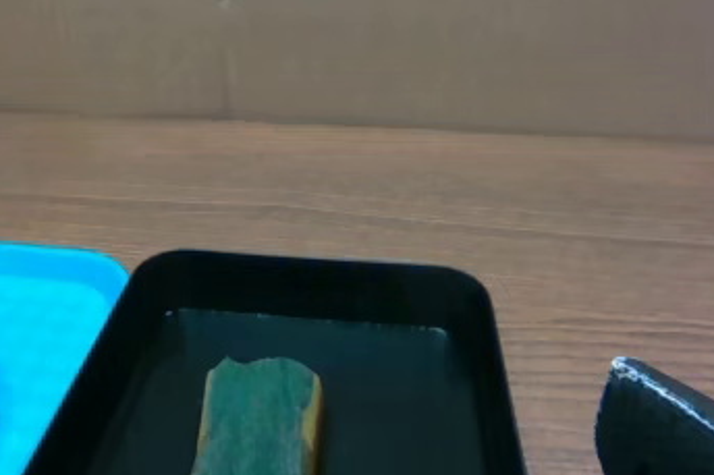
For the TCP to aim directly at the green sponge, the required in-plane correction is 9 millimetres left and 155 millimetres down.
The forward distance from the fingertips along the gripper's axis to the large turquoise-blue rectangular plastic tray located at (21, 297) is 261 millimetres.
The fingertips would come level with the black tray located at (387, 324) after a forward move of 225 millimetres.
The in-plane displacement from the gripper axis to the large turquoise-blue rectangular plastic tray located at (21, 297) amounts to 154 millimetres left and 182 millimetres down.
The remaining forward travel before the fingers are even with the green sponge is 114 millimetres.
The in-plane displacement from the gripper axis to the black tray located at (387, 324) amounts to 62 millimetres right and 172 millimetres down.
